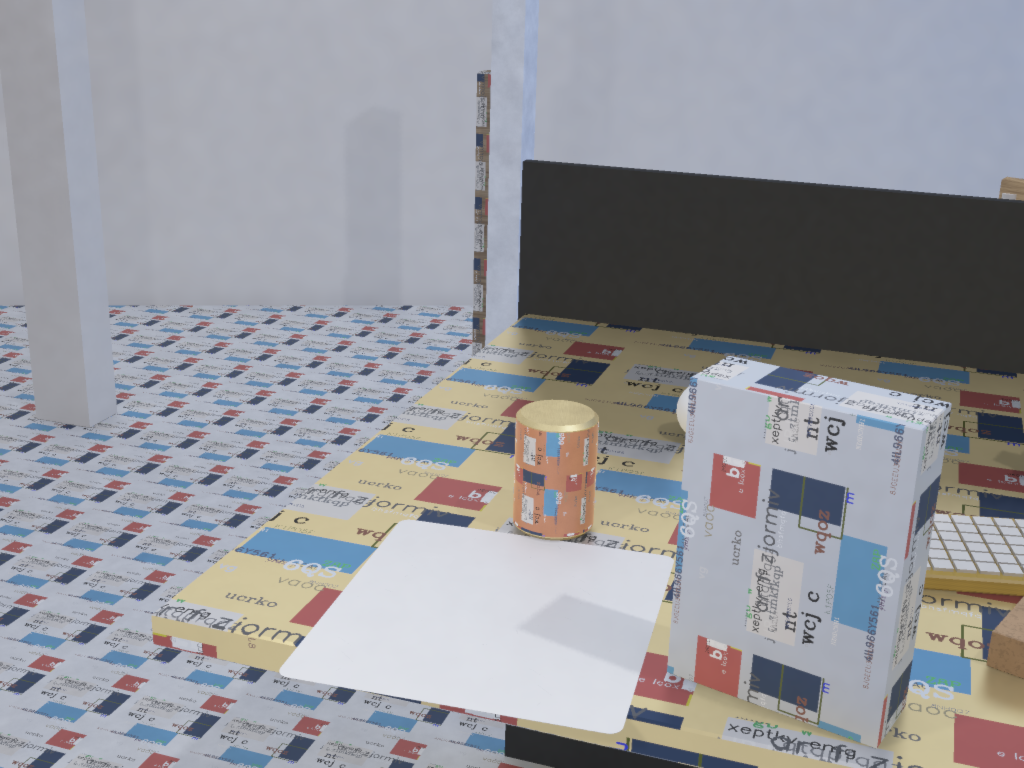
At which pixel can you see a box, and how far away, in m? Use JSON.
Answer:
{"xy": [804, 542], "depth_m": 0.831}

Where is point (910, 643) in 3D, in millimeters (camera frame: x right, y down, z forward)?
(273, 178, 860)

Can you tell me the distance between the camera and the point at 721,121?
449.8cm

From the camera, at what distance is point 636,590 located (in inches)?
40.95

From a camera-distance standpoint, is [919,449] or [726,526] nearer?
[919,449]

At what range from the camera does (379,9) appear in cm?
425.8

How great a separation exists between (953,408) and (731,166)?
10.473 feet

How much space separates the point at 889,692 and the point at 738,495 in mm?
164

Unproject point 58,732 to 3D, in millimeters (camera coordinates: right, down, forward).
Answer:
(-756, 581, 2095)

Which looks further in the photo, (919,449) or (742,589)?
(742,589)

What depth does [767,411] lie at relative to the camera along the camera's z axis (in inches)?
32.35

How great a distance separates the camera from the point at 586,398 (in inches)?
58.27

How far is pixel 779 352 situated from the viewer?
167.1 cm

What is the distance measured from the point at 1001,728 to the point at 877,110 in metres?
3.99

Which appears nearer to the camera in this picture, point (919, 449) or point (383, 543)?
point (919, 449)

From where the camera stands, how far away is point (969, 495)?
124.4cm

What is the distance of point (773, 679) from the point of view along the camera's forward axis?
87.3 centimetres

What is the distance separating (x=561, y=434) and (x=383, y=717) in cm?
122.7
